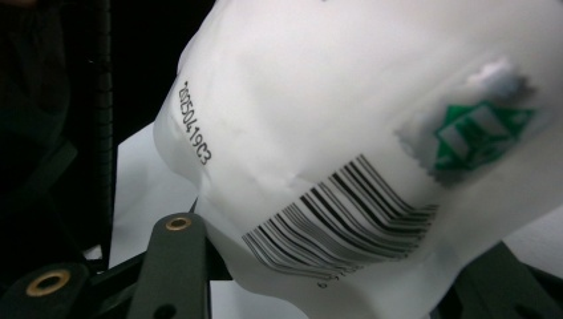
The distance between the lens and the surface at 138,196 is 26.9cm.
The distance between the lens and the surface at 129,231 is 23.3cm.
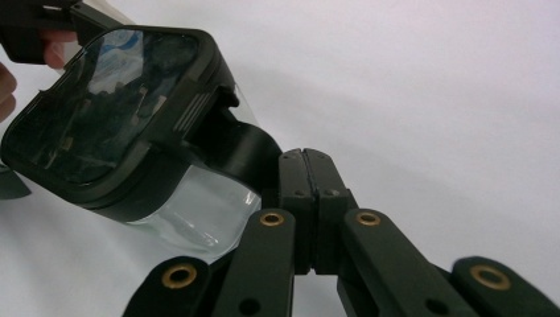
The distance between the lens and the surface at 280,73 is 21.0cm.
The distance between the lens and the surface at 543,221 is 12.1cm.
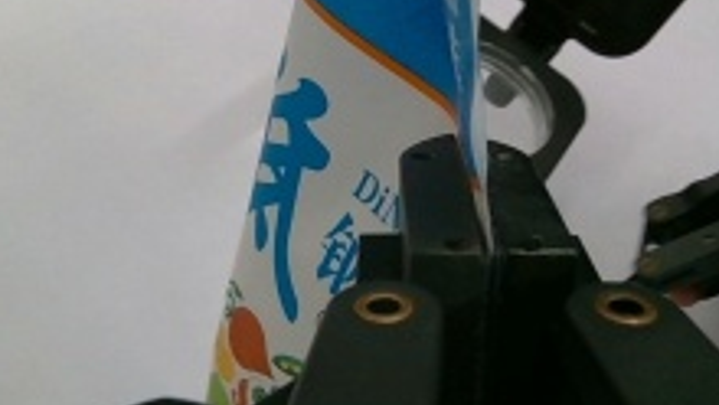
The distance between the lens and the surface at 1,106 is 29.7cm.
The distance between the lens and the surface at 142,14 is 34.2cm.
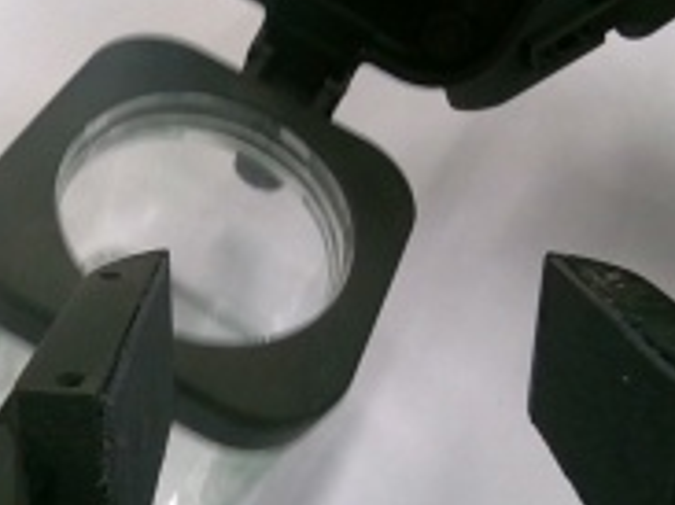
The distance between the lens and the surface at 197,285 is 23.6cm.
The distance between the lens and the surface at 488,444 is 24.1cm.
